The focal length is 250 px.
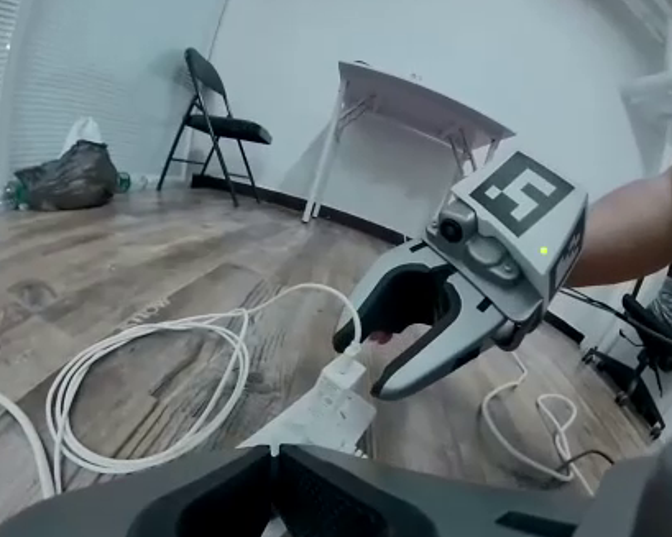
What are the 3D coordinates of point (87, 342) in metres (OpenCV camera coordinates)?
(-0.248, 0.063, 0.163)

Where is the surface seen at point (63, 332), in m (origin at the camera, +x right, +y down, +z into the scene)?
(-0.282, 0.052, 0.155)

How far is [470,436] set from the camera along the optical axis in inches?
10.43

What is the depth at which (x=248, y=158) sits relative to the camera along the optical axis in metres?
1.668

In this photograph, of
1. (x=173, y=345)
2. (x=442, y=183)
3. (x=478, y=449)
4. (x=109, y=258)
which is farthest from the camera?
(x=442, y=183)

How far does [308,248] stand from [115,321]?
632 millimetres

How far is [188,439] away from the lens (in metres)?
0.131

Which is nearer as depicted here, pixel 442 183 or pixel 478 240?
pixel 478 240

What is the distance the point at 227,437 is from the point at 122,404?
93 millimetres

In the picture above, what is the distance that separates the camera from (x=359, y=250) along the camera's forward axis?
108.5 centimetres

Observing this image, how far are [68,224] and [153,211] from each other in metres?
0.302

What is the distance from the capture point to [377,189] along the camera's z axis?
5.668ft

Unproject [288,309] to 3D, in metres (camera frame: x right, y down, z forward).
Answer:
(-0.073, 0.063, 0.380)

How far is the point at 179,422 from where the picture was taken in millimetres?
141

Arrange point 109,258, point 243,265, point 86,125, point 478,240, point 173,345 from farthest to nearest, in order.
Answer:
1. point 86,125
2. point 243,265
3. point 109,258
4. point 173,345
5. point 478,240

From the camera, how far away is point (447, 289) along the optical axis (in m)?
0.198

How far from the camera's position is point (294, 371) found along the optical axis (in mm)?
255

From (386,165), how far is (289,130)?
0.669 m

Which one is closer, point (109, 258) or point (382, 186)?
point (109, 258)

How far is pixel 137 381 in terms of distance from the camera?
15.4cm

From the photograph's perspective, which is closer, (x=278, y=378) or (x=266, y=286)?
(x=278, y=378)

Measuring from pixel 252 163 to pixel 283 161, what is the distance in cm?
22.3

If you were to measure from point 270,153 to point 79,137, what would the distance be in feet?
3.995
